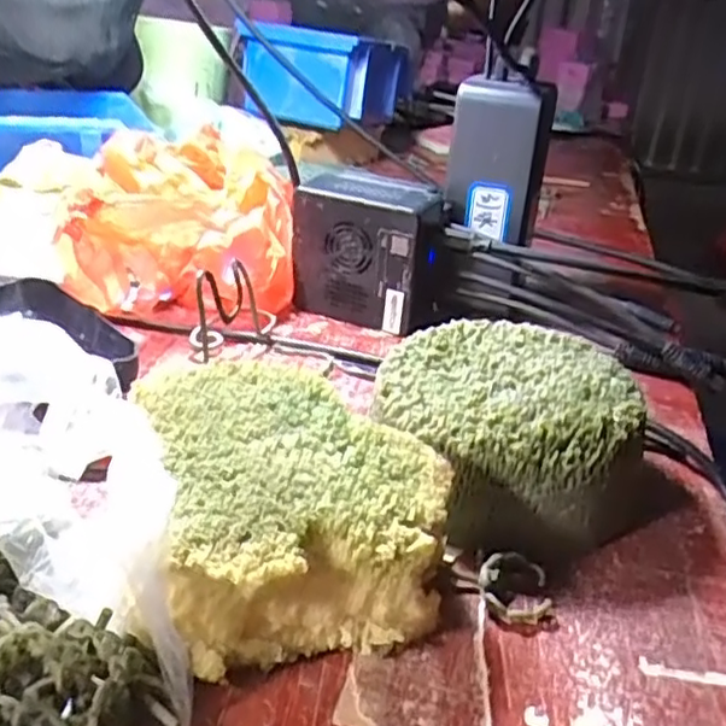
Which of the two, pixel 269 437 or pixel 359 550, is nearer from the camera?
pixel 359 550

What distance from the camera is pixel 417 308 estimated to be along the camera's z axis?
0.467 m

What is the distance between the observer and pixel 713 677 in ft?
0.754

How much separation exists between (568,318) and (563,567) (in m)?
0.188

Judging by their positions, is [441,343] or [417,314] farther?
[417,314]

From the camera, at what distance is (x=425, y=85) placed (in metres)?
1.139

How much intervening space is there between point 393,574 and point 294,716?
46 millimetres

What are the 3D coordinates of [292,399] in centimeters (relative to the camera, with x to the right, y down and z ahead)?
(-2.4, 1.3, 26.4)

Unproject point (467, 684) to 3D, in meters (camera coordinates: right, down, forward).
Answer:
(0.030, 0.093, 0.222)

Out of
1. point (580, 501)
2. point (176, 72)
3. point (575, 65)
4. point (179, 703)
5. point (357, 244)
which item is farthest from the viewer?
point (575, 65)

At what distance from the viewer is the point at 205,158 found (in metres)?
0.487

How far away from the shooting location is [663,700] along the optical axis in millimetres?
222

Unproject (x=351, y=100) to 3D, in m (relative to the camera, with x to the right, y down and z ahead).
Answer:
(-0.011, -0.248, 0.723)

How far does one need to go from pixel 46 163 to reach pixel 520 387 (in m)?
0.351

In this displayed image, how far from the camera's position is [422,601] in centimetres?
22.2

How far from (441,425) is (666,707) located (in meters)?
0.110

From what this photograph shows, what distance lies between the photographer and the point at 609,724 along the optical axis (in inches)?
8.36

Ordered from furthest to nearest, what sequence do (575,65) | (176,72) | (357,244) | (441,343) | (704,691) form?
(575,65)
(176,72)
(357,244)
(441,343)
(704,691)

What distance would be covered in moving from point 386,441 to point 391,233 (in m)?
0.184

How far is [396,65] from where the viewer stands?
75.0cm

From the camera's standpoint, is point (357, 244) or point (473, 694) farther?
point (357, 244)

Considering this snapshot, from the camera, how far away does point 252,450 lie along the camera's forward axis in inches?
9.42

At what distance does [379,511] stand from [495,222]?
251mm
